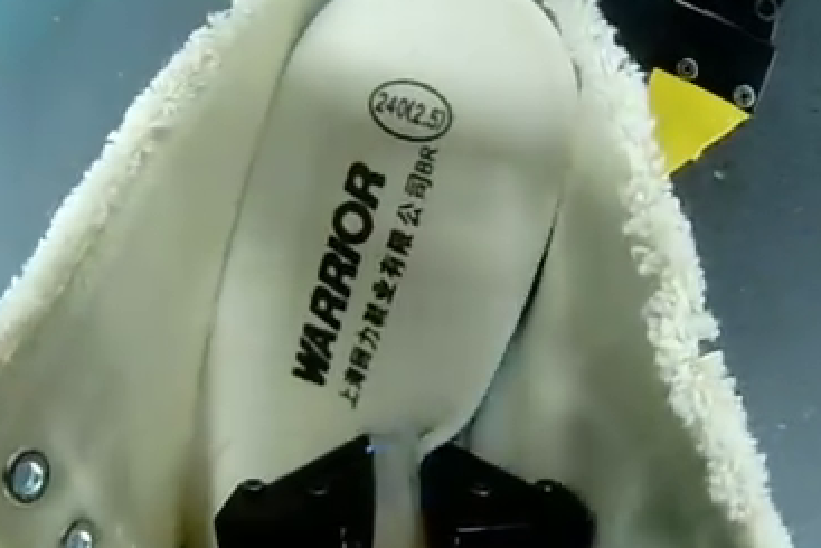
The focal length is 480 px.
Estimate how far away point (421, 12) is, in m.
0.08
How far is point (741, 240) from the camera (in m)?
0.09
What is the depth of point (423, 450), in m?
0.10
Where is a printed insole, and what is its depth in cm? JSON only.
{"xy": [414, 144], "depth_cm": 9.1}
